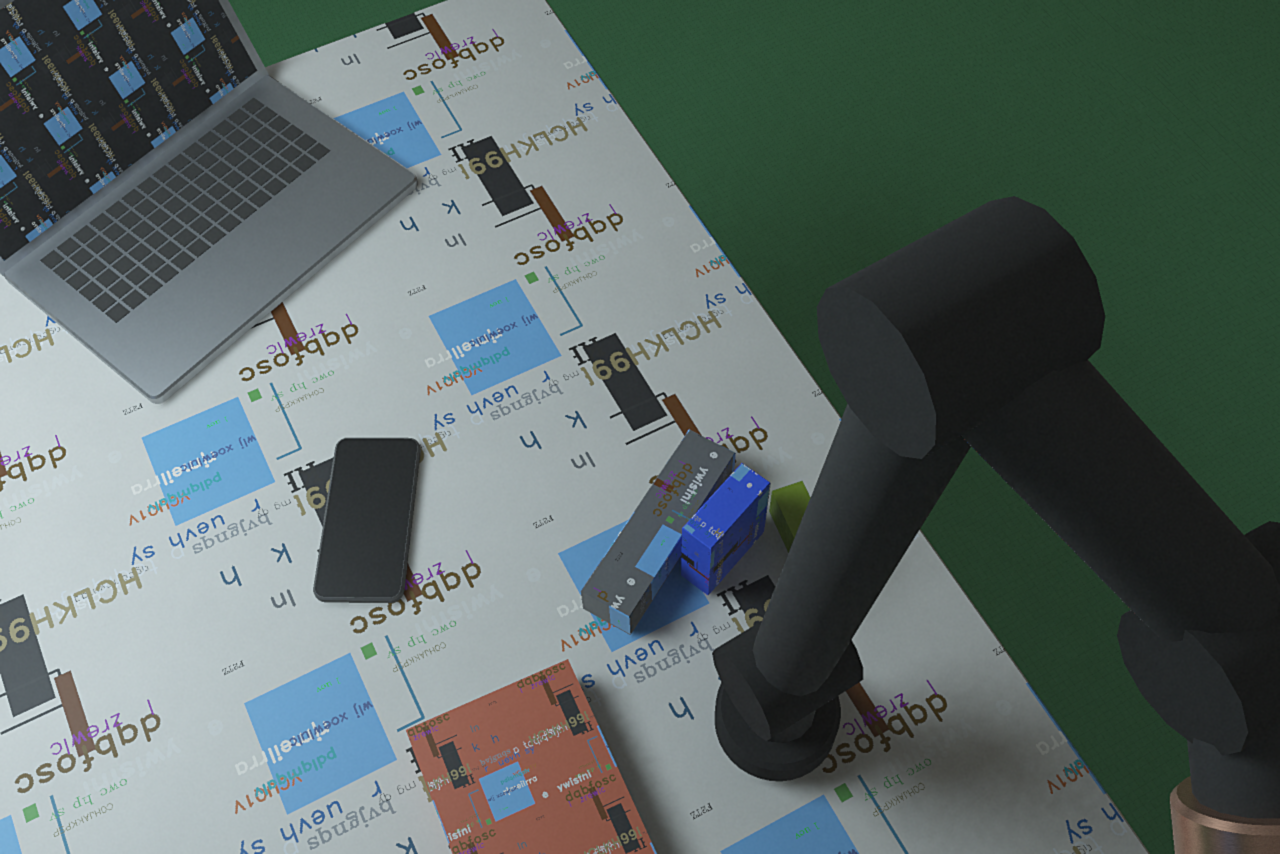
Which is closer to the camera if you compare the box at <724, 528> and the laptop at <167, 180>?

The box

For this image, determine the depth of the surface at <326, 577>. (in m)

Roughly 1.07 m

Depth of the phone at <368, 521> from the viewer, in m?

Roughly 1.10 m

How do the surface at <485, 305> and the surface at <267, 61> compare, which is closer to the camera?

The surface at <485, 305>

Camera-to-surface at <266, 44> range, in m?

Roughly 2.61 m

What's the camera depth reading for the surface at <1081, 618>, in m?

Roughly 1.97 m

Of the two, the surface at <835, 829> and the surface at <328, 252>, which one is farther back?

The surface at <328, 252>

